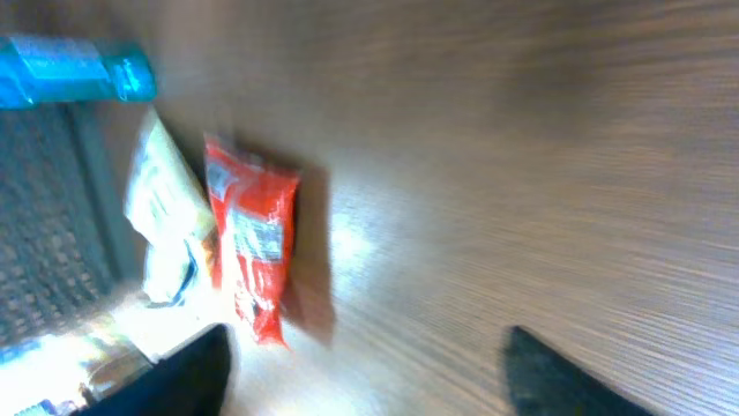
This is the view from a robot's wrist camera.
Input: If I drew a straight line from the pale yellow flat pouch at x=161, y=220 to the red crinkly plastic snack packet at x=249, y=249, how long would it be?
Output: about 0.163 m
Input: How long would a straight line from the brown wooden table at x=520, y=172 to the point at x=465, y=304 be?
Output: about 0.076 m
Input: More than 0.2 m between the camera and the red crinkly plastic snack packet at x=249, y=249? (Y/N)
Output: Y
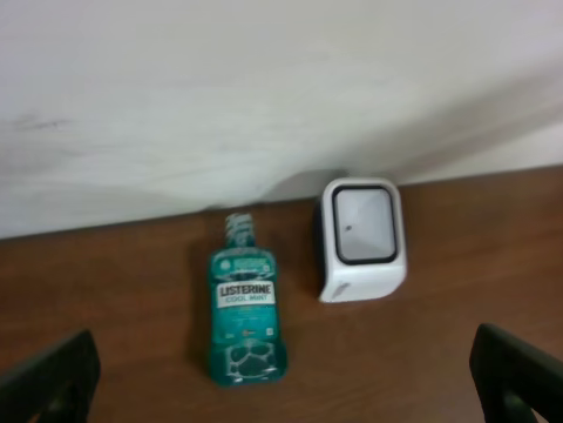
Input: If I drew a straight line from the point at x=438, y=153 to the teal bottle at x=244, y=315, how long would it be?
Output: about 0.319 m
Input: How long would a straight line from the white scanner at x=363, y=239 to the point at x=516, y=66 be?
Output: about 0.230 m
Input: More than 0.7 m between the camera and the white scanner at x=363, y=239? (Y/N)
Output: N
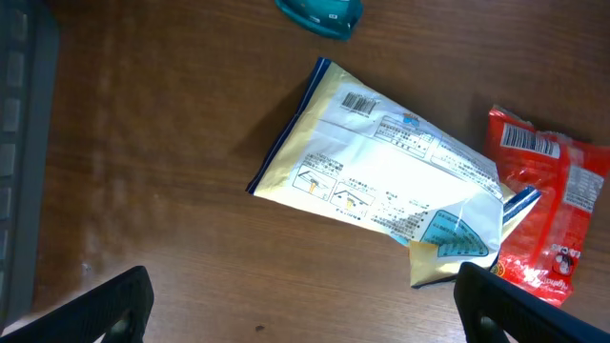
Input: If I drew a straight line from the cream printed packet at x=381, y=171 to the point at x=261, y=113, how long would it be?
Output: about 0.124 m
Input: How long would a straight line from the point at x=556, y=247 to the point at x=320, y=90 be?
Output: about 0.228 m
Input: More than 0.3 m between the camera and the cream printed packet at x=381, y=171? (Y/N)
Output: N
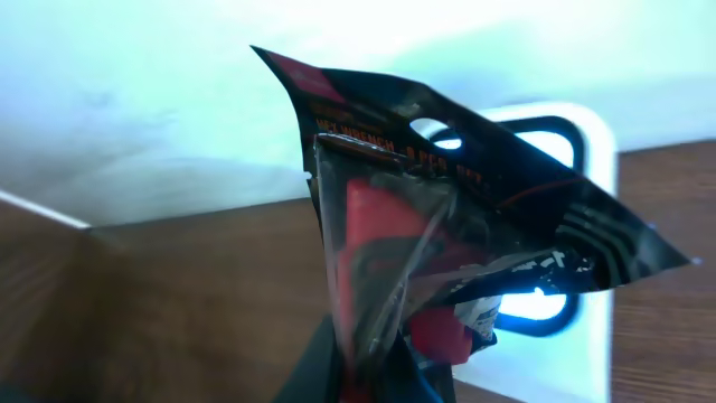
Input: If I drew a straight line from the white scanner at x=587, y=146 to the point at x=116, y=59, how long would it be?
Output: about 0.266 m
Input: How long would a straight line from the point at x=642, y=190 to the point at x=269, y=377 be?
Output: about 0.277 m
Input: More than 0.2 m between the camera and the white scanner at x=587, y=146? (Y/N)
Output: N
